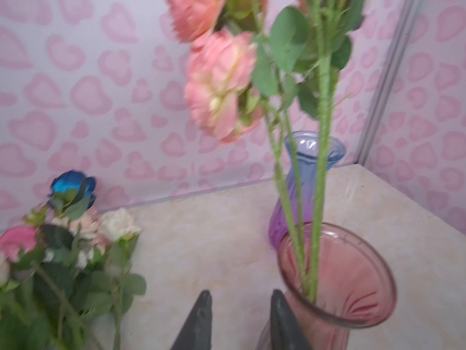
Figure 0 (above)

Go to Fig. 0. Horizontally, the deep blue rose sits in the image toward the left.
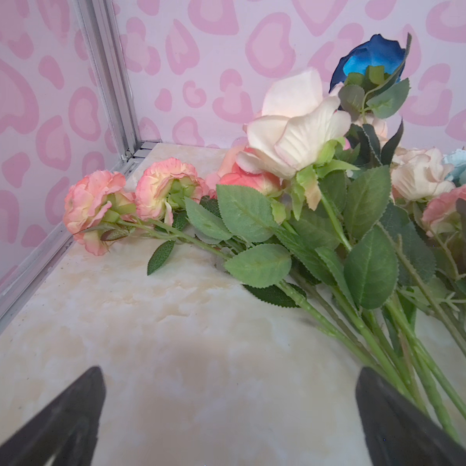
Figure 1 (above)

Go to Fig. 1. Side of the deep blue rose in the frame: right.
